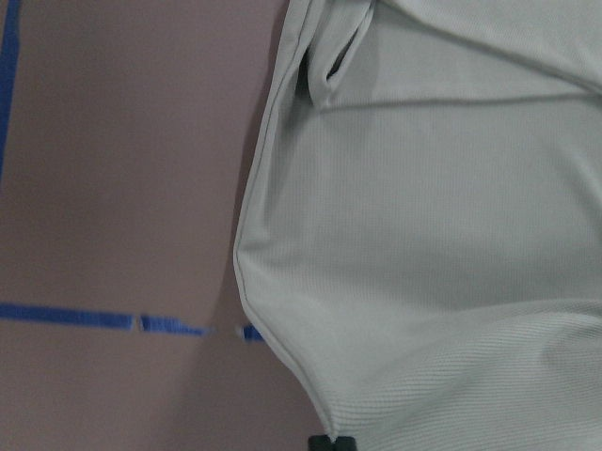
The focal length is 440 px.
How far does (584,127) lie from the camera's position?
1.150 ft

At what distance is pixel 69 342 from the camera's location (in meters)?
0.278

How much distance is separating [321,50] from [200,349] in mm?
222

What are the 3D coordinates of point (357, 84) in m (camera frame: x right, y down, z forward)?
(0.040, -0.102, 0.311)

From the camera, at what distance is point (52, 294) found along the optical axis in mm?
275

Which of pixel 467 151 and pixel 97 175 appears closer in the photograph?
pixel 97 175

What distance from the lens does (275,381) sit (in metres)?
0.305

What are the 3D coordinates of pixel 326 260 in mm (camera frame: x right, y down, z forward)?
(18, 23, 309)

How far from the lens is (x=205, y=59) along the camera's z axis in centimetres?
29.0

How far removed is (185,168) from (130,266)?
0.073 m

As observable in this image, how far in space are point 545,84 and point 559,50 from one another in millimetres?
30

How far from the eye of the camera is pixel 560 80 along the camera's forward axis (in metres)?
0.345

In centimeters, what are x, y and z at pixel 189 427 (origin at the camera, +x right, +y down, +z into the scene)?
(-7.6, 13.4, 29.5)

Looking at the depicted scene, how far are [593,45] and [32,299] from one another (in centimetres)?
45.2

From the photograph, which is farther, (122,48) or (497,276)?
(497,276)

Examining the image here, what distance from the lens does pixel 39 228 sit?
0.892ft

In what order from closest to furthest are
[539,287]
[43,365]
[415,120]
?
[43,365]
[415,120]
[539,287]

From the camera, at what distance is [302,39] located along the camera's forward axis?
30.1cm

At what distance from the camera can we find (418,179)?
32.3cm

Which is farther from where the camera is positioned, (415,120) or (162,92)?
(415,120)

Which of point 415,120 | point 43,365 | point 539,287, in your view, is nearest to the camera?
point 43,365

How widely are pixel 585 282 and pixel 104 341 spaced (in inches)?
14.46

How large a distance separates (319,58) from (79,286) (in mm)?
220
